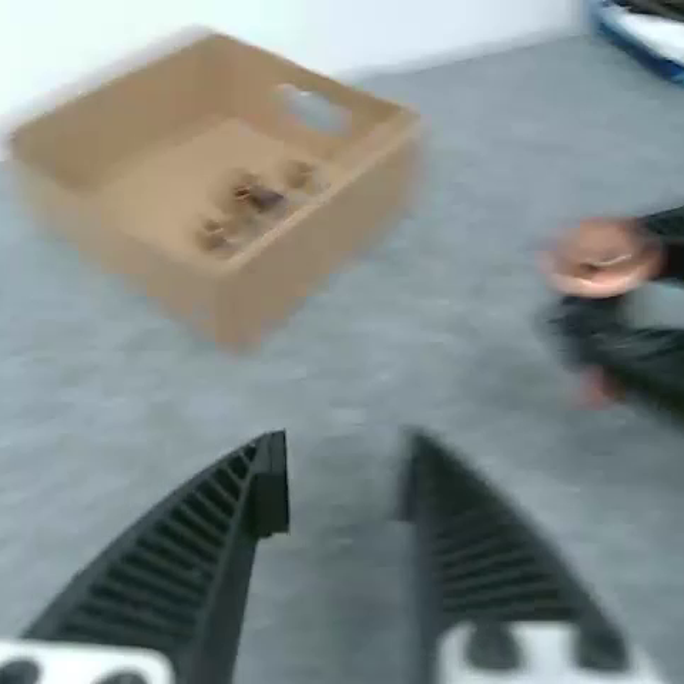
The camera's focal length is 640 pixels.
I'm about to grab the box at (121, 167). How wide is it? The box at (121, 167): about 20.8 centimeters.
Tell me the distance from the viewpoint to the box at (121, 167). Estimated at 46.1 centimeters.
